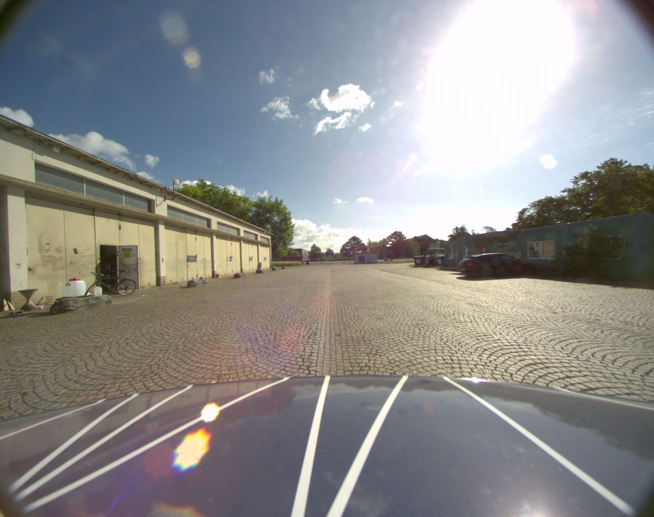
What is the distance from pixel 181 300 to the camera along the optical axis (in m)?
9.19

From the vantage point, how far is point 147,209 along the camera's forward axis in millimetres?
12660

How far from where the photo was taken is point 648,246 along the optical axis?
10.3 m

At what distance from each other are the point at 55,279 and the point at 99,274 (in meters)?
1.51

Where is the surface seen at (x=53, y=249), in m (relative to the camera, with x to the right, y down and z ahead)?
(-9.66, -0.40, 8.09)

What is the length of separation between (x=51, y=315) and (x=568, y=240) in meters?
22.4

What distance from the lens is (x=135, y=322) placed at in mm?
6056

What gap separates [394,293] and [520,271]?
989 cm

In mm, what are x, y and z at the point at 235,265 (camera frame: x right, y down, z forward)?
(-9394, 466, 23165)

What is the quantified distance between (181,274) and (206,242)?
3.84 metres

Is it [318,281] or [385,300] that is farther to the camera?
[318,281]

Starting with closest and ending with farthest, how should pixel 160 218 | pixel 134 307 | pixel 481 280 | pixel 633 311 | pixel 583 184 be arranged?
1. pixel 633 311
2. pixel 134 307
3. pixel 160 218
4. pixel 481 280
5. pixel 583 184

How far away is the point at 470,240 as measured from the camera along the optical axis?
21.7 m

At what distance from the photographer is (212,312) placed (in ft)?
23.7

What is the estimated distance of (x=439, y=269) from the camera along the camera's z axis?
74.9ft

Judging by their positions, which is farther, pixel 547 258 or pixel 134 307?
pixel 547 258

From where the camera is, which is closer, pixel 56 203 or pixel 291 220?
pixel 56 203

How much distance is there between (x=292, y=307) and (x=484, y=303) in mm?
6415

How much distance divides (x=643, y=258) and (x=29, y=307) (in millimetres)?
23270

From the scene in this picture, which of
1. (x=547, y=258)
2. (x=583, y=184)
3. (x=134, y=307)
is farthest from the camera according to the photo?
(x=583, y=184)

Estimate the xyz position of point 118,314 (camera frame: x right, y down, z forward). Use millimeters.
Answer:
(-6339, 1606, 6934)

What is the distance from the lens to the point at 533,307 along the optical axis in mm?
7030

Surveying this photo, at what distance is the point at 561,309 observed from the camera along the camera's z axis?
6605mm
